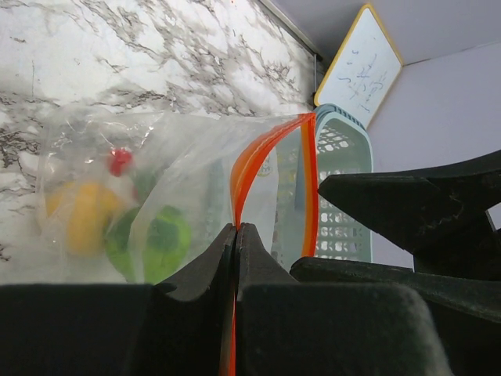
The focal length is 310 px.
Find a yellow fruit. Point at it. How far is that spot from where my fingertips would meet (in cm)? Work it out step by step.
Where the fingertips would meet: pixel (238, 230), depth ≈ 14.9 cm
Yellow fruit: pixel (88, 205), depth ≈ 28.2 cm
Forward = object depth - fingertip depth = 28.2 - 14.9 = 13.3 cm
Right of the fingertips ≈ -14.6 cm
Down from the fingertips ≈ -0.6 cm
Total distance = √(forward² + right² + down²) = √(13.3² + (-14.6)² + (-0.6)²) = 19.8 cm
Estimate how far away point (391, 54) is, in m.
0.738
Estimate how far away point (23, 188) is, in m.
0.257
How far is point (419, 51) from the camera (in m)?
0.753
